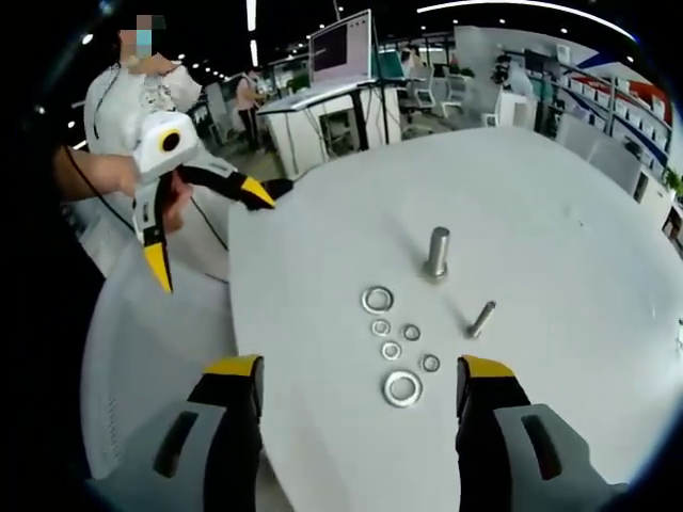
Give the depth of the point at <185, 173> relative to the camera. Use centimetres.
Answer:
roughly 18.5 cm
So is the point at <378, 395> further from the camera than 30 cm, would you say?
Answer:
nope
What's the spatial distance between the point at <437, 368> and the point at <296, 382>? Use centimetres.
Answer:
roughly 13.6 cm
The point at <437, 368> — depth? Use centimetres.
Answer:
roughly 18.3 cm
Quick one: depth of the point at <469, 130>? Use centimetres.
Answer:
roughly 59.7 cm
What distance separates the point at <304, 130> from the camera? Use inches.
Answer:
roughly 65.9 in
